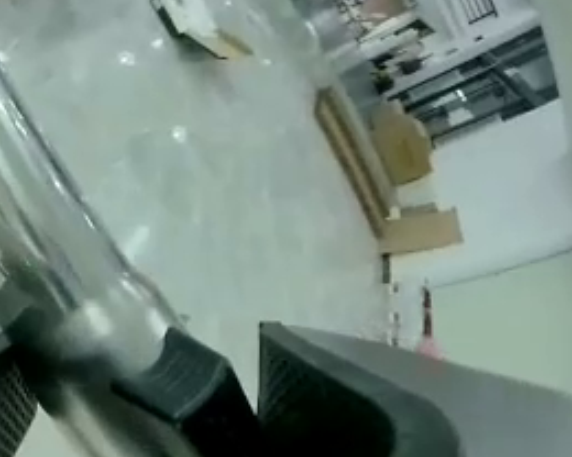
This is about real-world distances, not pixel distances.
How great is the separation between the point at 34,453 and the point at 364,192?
390.3cm

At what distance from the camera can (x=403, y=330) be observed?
11.284 ft

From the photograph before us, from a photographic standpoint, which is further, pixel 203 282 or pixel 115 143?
pixel 203 282

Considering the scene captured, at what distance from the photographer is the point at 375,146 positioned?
4770mm

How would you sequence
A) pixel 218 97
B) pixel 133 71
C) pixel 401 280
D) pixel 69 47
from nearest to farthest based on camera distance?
pixel 69 47 < pixel 133 71 < pixel 218 97 < pixel 401 280

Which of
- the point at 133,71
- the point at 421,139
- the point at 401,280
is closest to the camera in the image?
the point at 133,71

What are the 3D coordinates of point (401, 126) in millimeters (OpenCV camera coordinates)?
(1606, -1298, 4643)

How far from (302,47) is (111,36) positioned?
2.910 meters

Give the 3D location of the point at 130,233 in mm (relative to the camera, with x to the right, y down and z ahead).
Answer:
(-538, 33, 1110)

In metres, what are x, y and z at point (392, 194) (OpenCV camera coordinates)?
(1.494, -0.440, 4.964)

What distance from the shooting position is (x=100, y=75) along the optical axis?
3.614 ft

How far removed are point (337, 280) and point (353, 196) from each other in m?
1.359

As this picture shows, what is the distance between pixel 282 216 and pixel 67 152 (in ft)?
4.960

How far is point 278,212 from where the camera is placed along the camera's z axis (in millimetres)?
2203

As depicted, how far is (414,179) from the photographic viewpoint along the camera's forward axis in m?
5.015

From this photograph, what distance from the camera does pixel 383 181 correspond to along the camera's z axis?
468.4 centimetres

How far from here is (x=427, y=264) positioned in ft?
13.532

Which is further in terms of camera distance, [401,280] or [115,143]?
[401,280]

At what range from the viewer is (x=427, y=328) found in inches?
140.42

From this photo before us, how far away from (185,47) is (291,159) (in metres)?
1.210

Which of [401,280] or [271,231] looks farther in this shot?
[401,280]

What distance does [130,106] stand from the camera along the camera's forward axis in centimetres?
122.9

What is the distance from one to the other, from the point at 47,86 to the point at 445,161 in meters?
5.439
